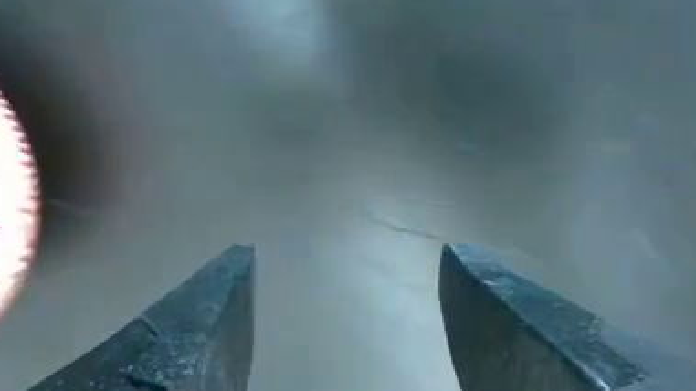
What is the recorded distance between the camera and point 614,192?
0.193m

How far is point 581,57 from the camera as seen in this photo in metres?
0.184

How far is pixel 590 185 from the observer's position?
7.59 inches

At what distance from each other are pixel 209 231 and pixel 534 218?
10.8cm

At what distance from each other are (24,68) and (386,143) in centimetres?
12.7

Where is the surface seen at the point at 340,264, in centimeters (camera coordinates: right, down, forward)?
(-0.3, 2.3, 20.5)

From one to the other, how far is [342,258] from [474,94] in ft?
0.226

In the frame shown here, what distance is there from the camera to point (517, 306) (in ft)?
0.269

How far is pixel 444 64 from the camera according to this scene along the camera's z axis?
187mm

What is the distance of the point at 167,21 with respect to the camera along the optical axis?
0.623 ft

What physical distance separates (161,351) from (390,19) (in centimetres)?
14.2

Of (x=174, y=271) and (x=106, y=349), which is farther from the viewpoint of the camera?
(x=174, y=271)

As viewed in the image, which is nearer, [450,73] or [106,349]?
[106,349]

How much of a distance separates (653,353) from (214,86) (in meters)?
0.156

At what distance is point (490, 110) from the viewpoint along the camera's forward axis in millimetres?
189

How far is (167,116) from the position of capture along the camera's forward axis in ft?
0.648

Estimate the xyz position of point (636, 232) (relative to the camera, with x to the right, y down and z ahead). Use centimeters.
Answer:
(9.1, 1.2, 19.5)

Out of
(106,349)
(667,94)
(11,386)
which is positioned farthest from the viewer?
(11,386)

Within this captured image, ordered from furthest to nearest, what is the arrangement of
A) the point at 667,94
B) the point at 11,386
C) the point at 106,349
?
the point at 11,386, the point at 667,94, the point at 106,349

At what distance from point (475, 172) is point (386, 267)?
0.043 meters

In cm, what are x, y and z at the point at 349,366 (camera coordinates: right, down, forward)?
(0.0, 6.0, 21.4)

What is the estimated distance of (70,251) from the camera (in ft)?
0.696

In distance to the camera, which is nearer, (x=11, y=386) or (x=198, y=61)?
(x=198, y=61)
